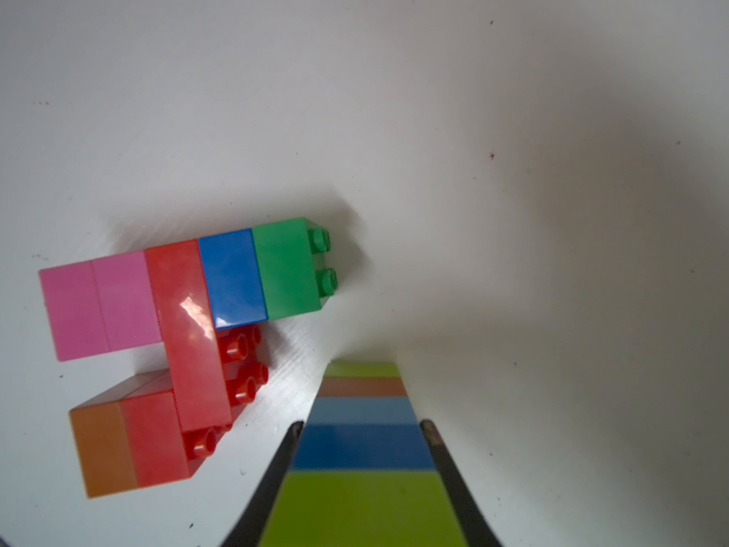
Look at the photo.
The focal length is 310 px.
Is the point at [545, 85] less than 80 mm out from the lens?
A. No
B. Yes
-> A
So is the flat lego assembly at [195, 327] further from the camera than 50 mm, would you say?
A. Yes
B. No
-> A
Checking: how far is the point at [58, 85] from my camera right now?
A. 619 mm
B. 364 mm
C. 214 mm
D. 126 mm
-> D
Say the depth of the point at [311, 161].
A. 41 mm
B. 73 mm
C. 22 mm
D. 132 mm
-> D
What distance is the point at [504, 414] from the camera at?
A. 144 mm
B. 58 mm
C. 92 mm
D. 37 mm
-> A
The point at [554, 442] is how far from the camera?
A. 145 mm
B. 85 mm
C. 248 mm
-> A
